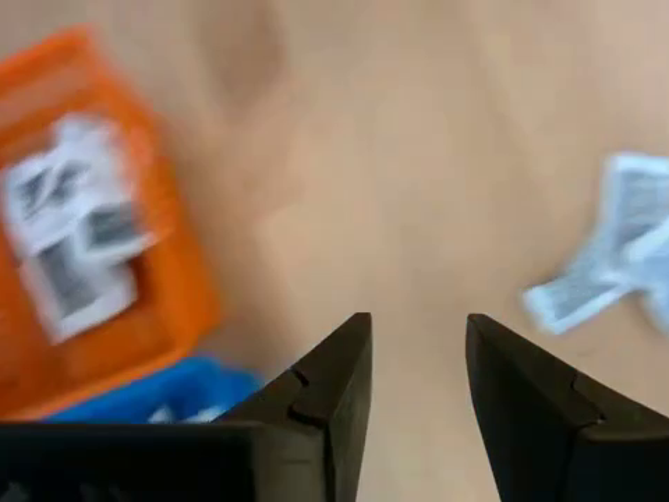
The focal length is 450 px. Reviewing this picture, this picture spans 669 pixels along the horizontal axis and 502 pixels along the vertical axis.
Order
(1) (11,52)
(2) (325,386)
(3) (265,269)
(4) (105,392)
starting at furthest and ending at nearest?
1. (1) (11,52)
2. (3) (265,269)
3. (4) (105,392)
4. (2) (325,386)

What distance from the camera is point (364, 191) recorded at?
22.6 centimetres

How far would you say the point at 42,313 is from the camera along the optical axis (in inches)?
9.94

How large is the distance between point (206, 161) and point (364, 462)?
17.4 cm

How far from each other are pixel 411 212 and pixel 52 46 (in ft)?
0.572

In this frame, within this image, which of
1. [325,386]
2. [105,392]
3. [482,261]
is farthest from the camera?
[482,261]

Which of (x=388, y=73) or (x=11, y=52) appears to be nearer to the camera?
(x=388, y=73)

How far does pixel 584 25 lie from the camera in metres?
0.205

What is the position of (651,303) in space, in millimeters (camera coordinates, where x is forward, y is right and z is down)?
(189, 143, 24)

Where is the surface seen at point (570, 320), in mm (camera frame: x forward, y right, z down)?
(197, 109, 32)

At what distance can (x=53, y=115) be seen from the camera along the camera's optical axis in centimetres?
24.2

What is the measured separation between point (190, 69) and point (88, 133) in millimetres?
63

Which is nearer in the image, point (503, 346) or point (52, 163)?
point (503, 346)

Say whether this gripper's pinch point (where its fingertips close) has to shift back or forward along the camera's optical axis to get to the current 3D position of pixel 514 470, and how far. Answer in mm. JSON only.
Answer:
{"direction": "back", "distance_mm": 34}

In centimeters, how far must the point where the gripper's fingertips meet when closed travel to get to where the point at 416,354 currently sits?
11.1

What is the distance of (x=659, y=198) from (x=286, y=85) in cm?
19.1

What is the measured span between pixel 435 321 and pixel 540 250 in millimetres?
59

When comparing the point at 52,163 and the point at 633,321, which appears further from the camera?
the point at 52,163

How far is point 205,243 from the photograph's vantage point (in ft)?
0.803

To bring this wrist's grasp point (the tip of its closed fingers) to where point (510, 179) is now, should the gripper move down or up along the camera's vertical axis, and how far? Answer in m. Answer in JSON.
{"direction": "up", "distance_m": 0.055}

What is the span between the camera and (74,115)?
0.803 ft

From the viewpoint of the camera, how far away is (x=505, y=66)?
0.213 meters

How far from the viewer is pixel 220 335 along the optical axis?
0.239 meters

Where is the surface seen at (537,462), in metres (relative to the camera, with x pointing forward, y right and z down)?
(0.065, 0.031, 0.032)

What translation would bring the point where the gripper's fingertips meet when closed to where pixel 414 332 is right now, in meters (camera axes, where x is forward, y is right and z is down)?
(0.106, 0.018, 0.019)

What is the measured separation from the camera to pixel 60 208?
24.4cm

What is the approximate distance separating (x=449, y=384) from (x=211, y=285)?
0.130m
